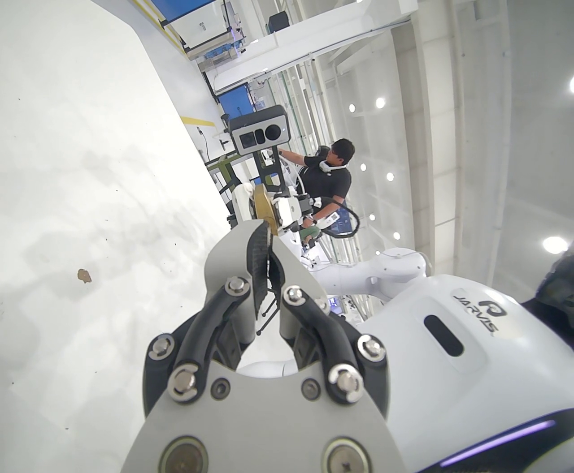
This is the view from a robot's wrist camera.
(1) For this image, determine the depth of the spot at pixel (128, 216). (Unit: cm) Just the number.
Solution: 27.2
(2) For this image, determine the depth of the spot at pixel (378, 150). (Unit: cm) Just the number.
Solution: 460.5
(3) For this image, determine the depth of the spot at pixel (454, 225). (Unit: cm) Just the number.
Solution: 382.6
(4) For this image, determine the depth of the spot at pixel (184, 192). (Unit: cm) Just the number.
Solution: 46.4
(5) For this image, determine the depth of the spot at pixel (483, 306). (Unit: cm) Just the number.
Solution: 29.3
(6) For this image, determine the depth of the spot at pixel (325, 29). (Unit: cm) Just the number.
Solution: 320.2
